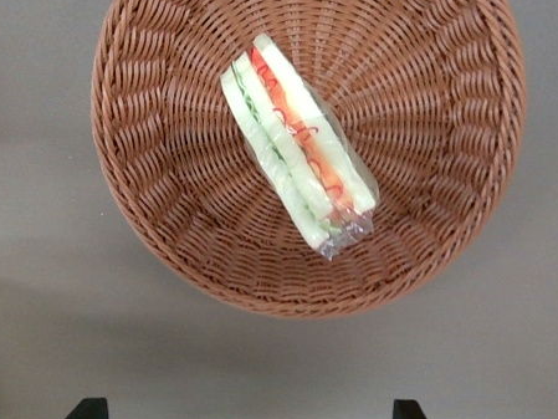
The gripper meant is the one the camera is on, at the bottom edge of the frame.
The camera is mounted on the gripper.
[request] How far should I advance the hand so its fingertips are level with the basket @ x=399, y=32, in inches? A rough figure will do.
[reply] About 8 in.
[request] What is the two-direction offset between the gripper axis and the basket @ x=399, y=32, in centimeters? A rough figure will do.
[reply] Right by 9 cm / up by 17 cm.
